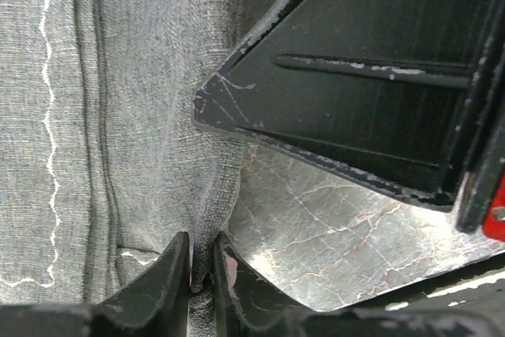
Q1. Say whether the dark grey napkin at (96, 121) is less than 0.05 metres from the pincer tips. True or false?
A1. False

